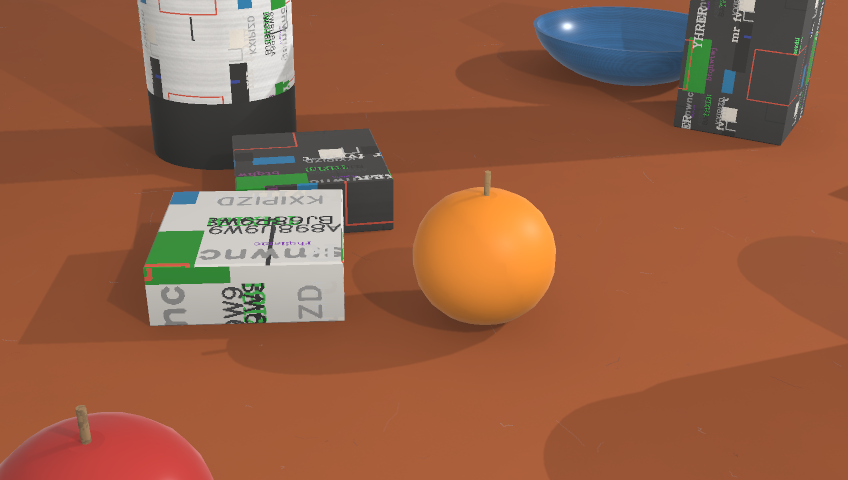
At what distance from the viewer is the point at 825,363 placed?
0.382 metres

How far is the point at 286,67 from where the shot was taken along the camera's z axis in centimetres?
56.4

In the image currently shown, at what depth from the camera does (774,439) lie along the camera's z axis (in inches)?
13.24

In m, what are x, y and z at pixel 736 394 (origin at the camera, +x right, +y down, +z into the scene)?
(0.118, 0.058, 0.361)

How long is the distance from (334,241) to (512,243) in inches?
3.21

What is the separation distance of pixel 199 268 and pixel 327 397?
8.0 cm

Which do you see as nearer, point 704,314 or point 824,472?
point 824,472

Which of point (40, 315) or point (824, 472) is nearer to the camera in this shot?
point (824, 472)

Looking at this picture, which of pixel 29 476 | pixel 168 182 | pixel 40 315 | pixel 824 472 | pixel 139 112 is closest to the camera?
pixel 29 476

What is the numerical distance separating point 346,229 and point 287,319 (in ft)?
0.300

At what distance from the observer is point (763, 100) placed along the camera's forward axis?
23.91 inches

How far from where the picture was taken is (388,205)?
48.2cm

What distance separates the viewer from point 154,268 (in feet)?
1.269

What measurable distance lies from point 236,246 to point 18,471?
0.592 ft

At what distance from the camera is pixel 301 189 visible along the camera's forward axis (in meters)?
0.468

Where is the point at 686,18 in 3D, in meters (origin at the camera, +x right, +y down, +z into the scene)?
(0.217, -0.183, 0.790)

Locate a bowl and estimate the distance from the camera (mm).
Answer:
(616, 35), 809 mm

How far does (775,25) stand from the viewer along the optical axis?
587 millimetres
